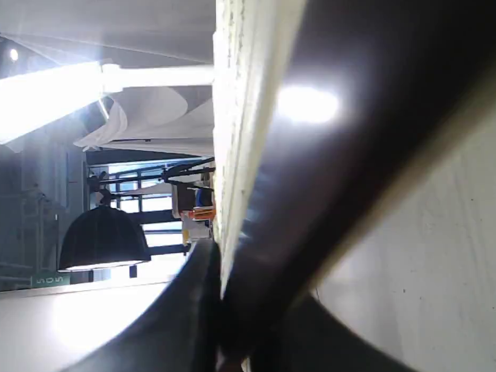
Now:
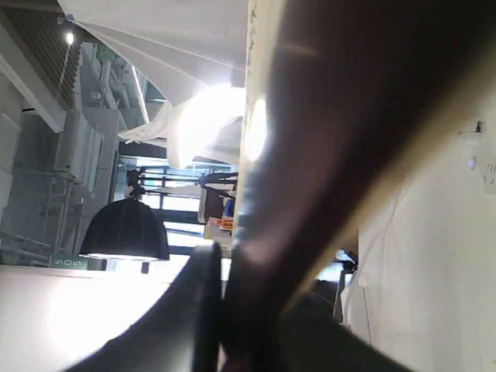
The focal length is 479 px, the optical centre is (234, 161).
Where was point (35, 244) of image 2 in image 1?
[14, 268]
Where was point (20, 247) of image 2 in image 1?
[1, 273]
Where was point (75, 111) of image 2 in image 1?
hidden
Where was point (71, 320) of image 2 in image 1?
[63, 337]
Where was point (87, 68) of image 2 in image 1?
hidden
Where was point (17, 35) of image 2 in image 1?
out of view
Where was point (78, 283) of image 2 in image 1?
[64, 299]
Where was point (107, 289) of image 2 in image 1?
[94, 300]
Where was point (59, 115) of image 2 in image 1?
hidden
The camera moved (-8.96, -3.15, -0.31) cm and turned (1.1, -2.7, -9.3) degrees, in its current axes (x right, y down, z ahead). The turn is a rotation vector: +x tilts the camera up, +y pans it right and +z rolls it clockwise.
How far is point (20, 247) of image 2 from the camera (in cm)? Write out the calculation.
In image 1: (1, 273)
Lens distortion: small
Without the rotation = (1, 273) rotated by (-1.1, 2.7, 9.3) degrees = (12, 243)
Disparity in x = 12 - 20 = -8 px, too small to triangulate
Estimated depth ~ 487.5 cm
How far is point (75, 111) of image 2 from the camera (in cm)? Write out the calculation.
In image 1: hidden, so can't triangulate
Estimated depth ~ 569.3 cm
